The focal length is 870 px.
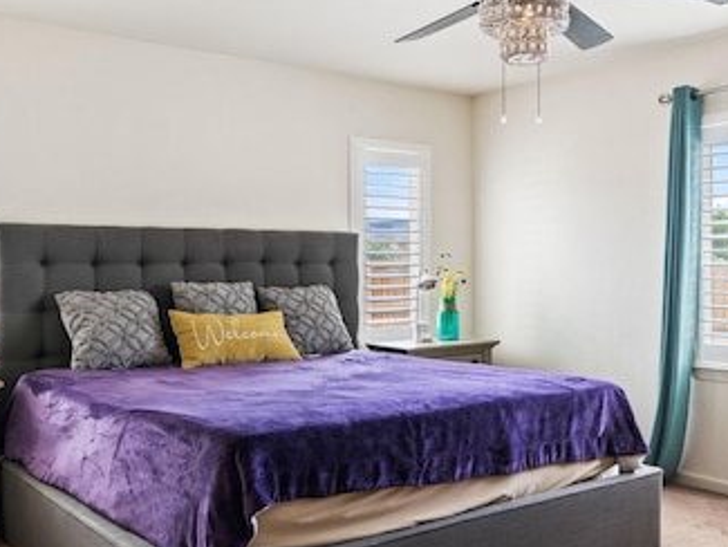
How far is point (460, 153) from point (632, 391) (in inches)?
86.2

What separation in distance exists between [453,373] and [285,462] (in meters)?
1.51

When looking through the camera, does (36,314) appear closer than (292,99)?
Yes

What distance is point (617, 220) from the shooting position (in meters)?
5.21

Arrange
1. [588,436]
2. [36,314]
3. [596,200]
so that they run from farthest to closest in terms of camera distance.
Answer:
[596,200], [36,314], [588,436]

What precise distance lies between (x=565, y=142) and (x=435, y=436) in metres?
3.14

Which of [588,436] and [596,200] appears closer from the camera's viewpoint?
[588,436]

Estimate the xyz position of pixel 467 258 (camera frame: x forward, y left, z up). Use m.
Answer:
(6.31, -0.76, 0.11)

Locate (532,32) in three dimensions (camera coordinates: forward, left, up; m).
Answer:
(2.90, -0.57, 0.81)

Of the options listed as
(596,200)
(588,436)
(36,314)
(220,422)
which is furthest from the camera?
(596,200)

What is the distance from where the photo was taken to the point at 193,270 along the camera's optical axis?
4999 mm

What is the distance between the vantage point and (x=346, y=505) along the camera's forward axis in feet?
9.04

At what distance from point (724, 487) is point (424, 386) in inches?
86.2

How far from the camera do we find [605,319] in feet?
17.4

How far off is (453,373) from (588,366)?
5.85 ft

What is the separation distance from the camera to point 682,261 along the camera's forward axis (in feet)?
15.3

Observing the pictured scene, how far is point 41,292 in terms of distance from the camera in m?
4.55

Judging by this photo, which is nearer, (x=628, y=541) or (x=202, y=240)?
(x=628, y=541)

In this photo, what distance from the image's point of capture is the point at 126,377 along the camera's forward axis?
403 centimetres

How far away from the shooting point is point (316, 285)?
5320 mm

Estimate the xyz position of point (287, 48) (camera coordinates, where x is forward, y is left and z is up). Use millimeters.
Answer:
(5102, 423, 1290)

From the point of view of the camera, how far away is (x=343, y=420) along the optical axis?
282 cm

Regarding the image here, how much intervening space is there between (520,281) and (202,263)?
2.19 m
